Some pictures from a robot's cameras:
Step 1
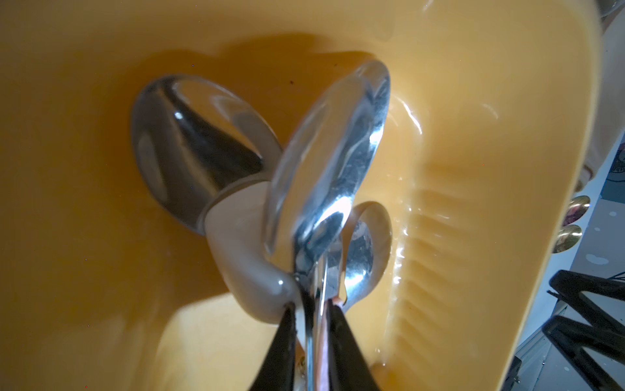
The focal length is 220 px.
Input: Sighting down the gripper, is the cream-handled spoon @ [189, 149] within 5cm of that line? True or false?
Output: False.
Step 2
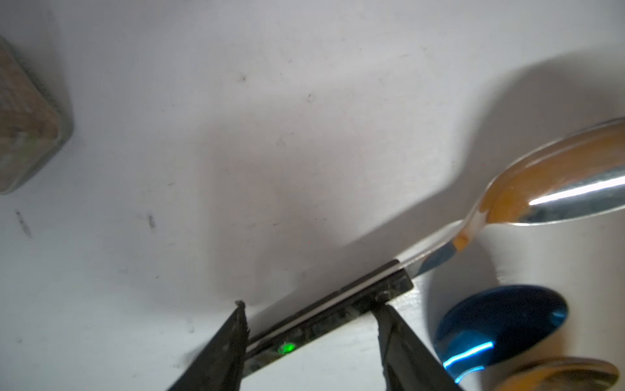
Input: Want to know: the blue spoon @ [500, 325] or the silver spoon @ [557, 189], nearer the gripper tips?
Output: The blue spoon is the closer one.
